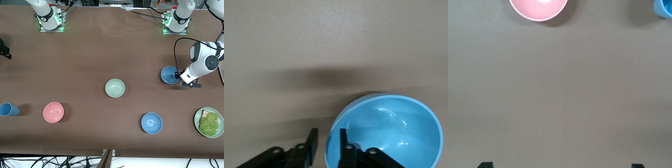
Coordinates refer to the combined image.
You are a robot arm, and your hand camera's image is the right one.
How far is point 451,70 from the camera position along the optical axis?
0.615 meters

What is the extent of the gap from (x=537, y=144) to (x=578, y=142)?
0.108 metres

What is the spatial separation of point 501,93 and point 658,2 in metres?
0.422

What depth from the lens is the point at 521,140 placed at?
0.621m

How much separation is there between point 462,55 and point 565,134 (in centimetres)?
32.6

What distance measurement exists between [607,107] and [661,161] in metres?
0.199

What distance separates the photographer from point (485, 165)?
145 millimetres

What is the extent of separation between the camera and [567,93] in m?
0.581

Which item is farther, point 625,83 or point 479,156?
point 479,156

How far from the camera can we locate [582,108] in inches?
22.93

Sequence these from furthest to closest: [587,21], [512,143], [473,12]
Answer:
[512,143], [473,12], [587,21]

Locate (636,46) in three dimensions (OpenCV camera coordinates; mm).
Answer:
(182, -89, 539)

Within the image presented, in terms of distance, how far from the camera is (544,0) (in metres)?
0.542

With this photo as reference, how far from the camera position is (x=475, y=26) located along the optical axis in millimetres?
587

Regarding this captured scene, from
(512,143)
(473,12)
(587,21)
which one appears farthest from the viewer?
(512,143)

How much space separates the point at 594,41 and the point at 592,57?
0.039 m

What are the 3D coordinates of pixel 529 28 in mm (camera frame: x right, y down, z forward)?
(-72, -135, 569)

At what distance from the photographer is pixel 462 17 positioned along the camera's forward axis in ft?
1.930

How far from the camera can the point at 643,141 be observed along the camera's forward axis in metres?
0.574

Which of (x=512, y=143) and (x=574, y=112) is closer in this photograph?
(x=574, y=112)

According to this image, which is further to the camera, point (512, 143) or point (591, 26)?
point (512, 143)

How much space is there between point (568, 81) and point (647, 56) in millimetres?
199

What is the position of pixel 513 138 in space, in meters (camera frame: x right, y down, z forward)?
(-0.119, 0.142, 0.623)
